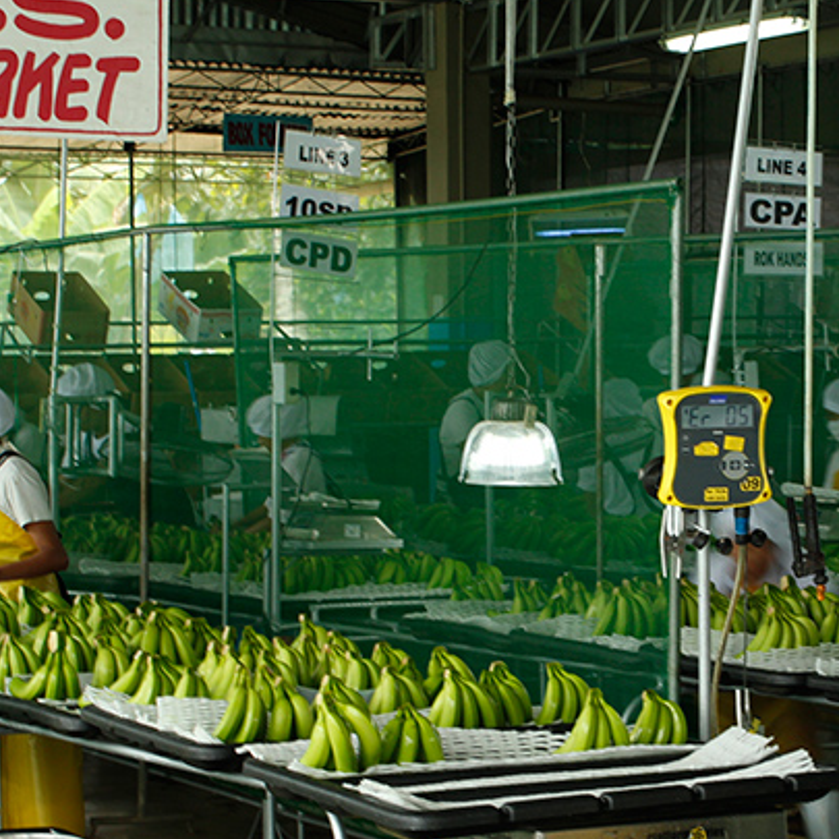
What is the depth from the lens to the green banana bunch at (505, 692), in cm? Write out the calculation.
Edge pixels: (490, 663), (527, 724)
Real span across the view ≈ 18.8 cm
Apparent span = sqrt((527 - 490)^2 + (724 - 663)^2) = 71 px
Focal length ≈ 1890 px
Distance from the camera = focal length * real span / apparent span = 1890 * 18.8 / 71 = 500.5 cm
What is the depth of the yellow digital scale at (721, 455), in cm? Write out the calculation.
Edge pixels: (714, 385), (714, 510)
Real span across the view ≈ 28.7 cm
Apparent span = 510 - 385 = 125 px
Distance from the camera = focal length * real span / apparent span = 1890 * 28.7 / 125 = 433.9 cm
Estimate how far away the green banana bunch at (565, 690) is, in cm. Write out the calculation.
Edge pixels: (557, 662), (545, 725)
Real span across the view ≈ 16.8 cm
Apparent span = sqrt((557 - 545)^2 + (725 - 662)^2) = 64 px
Distance from the camera = focal length * real span / apparent span = 1890 * 16.8 / 64 = 496.1 cm
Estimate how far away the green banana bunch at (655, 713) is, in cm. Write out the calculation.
Edge pixels: (629, 730), (687, 730)
Real span across the view ≈ 14.3 cm
Apparent span = 687 - 629 = 58 px
Distance from the camera = focal length * real span / apparent span = 1890 * 14.3 / 58 = 466.0 cm
